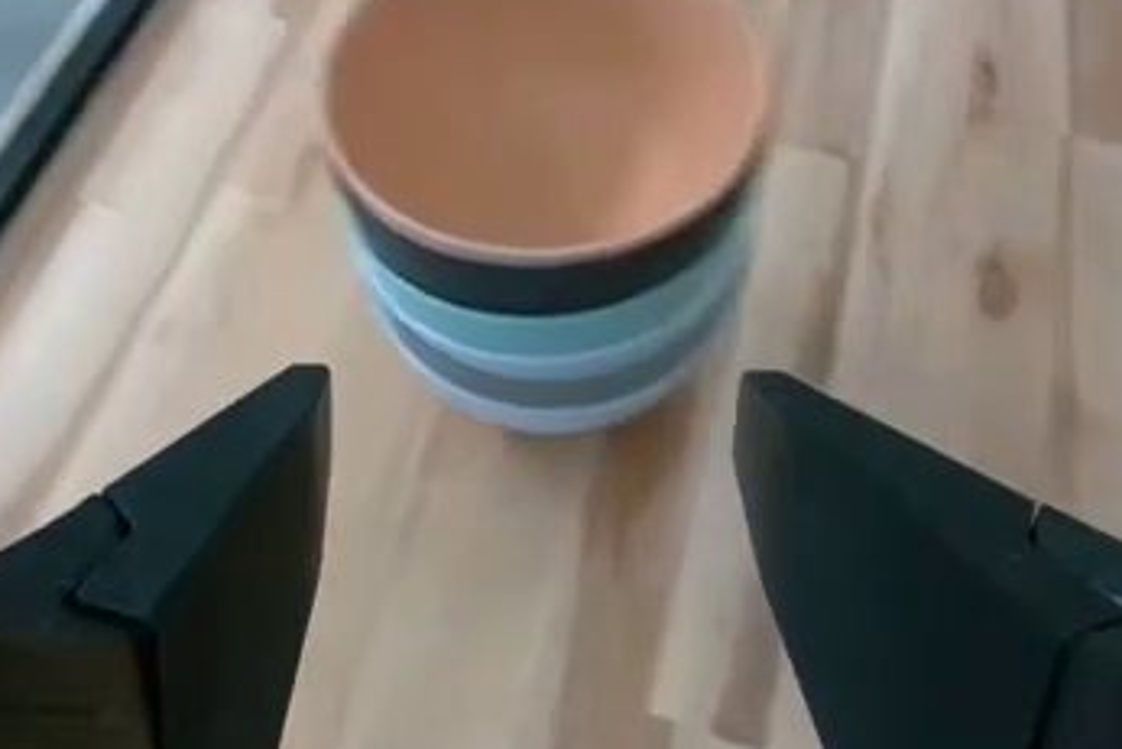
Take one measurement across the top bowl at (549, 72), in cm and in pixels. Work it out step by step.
Actual size ≈ 13.9 cm
Edge pixels: (329, 123), (763, 123)
Apparent size = 763 - 329 = 434 px
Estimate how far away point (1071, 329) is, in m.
0.46
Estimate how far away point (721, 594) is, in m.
0.41
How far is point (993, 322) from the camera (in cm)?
46.0
